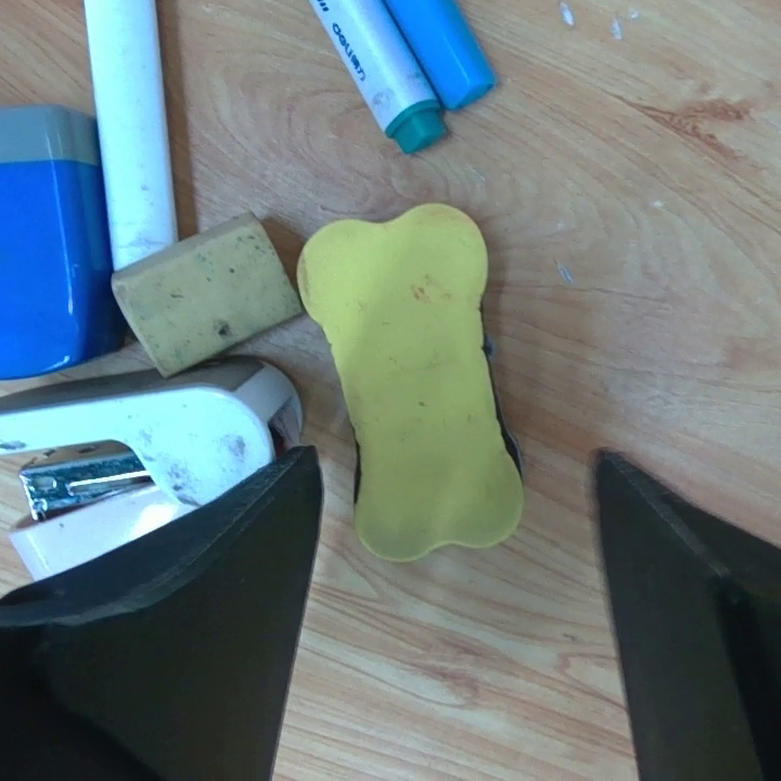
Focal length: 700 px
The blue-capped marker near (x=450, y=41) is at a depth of 13.9 centimetres.
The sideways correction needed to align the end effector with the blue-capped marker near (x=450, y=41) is 0.1 centimetres to the left.
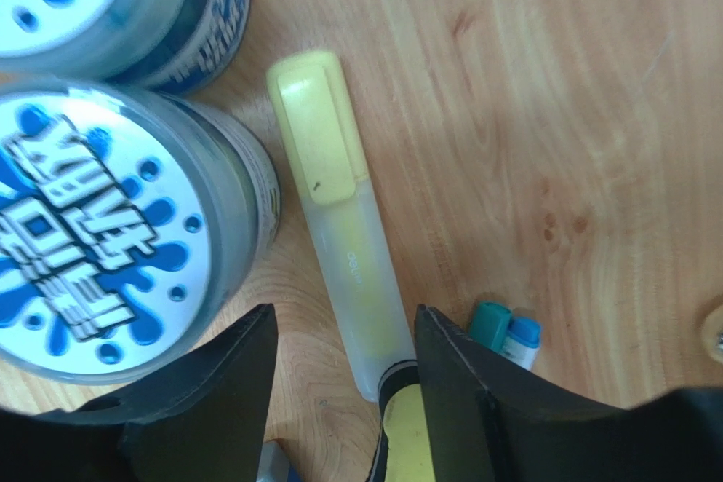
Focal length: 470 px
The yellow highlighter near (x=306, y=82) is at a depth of 14.2 centimetres.
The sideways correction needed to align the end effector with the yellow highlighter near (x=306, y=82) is 1.2 centimetres to the left.
